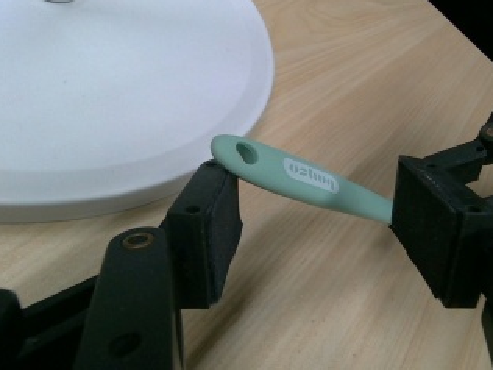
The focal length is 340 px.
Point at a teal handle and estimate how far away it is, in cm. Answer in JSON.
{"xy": [275, 170], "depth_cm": 9.8}
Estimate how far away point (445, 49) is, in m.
0.354
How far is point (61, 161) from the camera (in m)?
0.113
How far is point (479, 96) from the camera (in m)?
0.334
